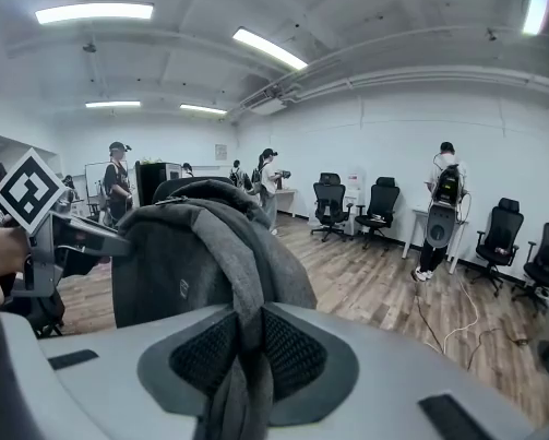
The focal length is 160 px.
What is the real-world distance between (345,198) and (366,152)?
1.00 metres

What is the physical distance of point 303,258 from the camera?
2.34m

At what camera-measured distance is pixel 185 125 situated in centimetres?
453.6

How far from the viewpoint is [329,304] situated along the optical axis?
4.703 feet

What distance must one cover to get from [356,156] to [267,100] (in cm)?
255.6

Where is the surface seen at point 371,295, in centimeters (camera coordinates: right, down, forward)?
(102.3, 76.4, 153.1)

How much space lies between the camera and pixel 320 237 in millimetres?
3153

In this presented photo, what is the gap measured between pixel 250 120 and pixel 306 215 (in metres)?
3.92

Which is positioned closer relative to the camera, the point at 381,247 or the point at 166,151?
the point at 381,247

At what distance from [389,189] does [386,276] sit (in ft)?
5.27

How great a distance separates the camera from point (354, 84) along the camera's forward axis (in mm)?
2409

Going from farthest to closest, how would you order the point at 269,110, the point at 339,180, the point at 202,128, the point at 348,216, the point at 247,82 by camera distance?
1. the point at 202,128
2. the point at 269,110
3. the point at 247,82
4. the point at 348,216
5. the point at 339,180

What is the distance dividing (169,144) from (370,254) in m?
5.94

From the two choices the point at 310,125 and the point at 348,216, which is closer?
the point at 348,216

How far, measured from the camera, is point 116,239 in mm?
147

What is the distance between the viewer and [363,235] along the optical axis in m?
3.32

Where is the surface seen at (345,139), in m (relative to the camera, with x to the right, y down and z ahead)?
(1.529, -1.695, 3.241)

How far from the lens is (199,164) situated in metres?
5.18

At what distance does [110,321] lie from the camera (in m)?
0.82

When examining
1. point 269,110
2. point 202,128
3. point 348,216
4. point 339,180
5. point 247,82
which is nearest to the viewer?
point 339,180

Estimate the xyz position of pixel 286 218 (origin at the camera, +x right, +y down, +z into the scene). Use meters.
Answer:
(0.327, -0.032, 4.475)

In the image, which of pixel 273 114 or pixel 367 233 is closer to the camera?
pixel 367 233

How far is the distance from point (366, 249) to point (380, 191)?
1086 millimetres
